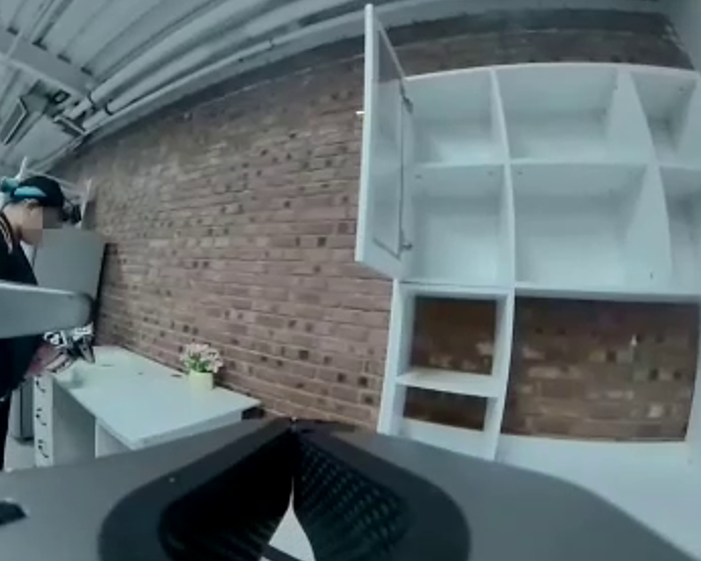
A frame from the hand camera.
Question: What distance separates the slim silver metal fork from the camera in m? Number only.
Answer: not in frame

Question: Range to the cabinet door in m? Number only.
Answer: 0.66

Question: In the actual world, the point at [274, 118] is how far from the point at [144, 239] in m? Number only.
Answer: 1.13

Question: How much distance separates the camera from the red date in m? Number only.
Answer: not found

